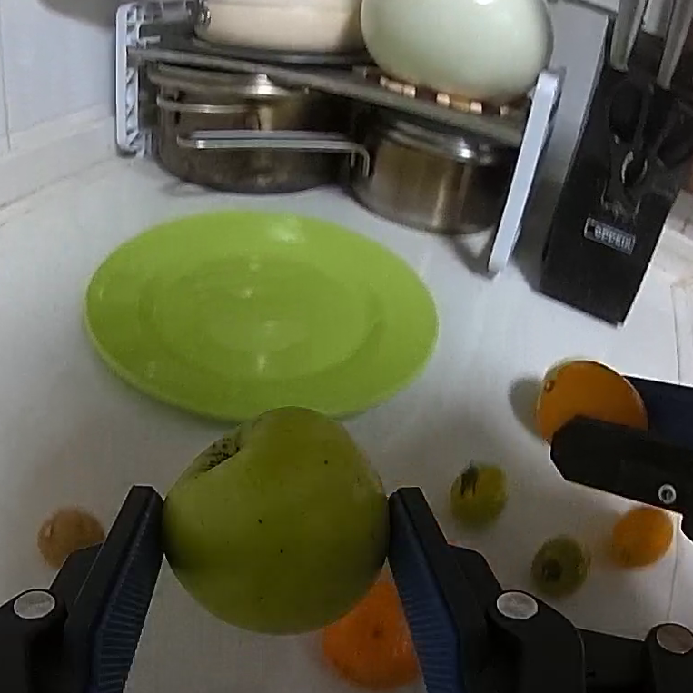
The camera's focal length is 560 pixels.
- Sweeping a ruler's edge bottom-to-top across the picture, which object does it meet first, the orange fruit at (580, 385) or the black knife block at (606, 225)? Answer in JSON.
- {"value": "the orange fruit"}
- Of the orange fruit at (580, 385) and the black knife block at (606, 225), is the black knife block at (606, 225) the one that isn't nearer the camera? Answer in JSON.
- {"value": "yes"}
